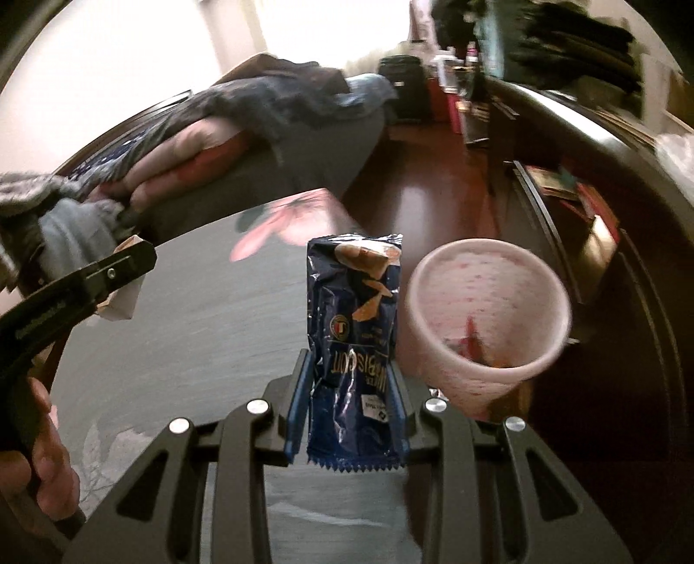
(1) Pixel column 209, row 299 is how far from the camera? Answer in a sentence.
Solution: From the lens, pixel column 209, row 299 is about 27.1 cm away.
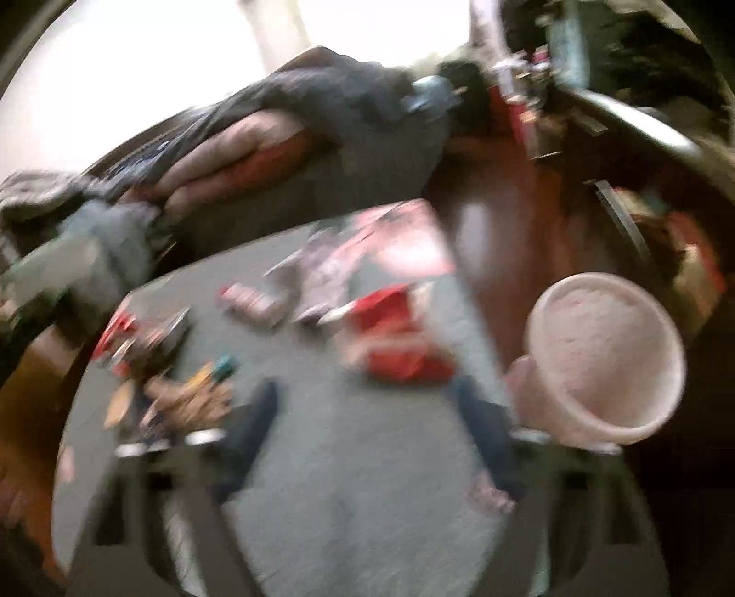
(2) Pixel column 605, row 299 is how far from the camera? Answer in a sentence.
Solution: From the lens, pixel column 605, row 299 is about 28.9 cm away.
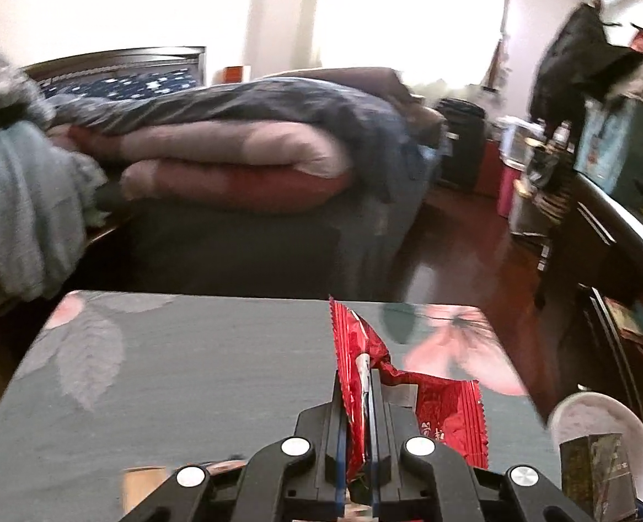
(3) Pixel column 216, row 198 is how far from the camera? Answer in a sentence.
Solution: From the lens, pixel column 216, row 198 is about 61.8 cm away.
